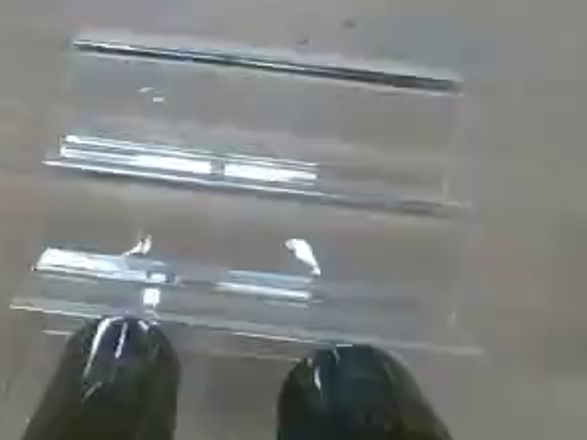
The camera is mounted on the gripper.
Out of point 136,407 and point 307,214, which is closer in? point 136,407
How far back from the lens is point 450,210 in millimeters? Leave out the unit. 625
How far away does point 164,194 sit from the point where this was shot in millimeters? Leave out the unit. 594
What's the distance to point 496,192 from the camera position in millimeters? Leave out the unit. 627
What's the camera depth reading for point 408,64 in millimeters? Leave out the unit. 600
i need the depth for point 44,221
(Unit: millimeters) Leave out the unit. 586
